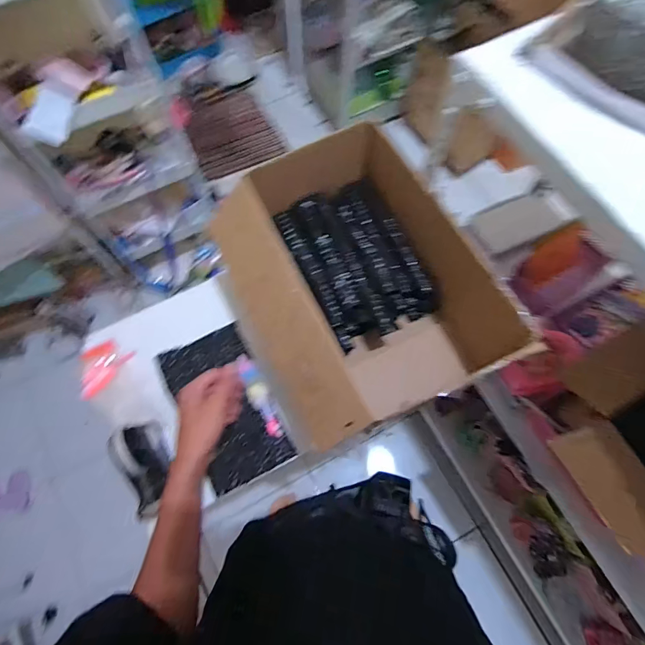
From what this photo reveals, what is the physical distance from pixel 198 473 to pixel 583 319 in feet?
2.52

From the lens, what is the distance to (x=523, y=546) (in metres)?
1.09

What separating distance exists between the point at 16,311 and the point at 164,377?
3.239 feet

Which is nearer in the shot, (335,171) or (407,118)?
(335,171)

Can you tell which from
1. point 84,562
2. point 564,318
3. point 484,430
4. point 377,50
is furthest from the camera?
point 377,50

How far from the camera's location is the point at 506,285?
554mm

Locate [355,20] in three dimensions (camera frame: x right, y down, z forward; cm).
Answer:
(10.9, -100.8, 135.6)

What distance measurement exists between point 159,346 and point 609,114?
2.481 feet

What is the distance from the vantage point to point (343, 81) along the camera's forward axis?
1490mm

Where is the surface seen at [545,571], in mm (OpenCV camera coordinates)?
(581, 650, 1053)

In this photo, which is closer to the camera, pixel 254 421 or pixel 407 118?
pixel 254 421

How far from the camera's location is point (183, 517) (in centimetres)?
45.0

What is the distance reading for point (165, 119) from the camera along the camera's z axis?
101.7 centimetres

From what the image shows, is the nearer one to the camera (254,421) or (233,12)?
(254,421)

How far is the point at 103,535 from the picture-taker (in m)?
1.28

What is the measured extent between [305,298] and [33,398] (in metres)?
1.33

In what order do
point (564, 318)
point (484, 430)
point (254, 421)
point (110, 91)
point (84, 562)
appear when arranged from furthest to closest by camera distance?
point (84, 562), point (484, 430), point (110, 91), point (564, 318), point (254, 421)

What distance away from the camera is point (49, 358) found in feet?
4.60

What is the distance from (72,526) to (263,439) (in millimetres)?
1014

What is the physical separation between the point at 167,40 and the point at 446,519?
7.408ft

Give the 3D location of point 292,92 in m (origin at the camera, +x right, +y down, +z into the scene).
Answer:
(-0.138, -1.051, 1.846)

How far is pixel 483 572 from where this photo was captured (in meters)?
1.21

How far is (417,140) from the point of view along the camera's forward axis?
1.75 meters
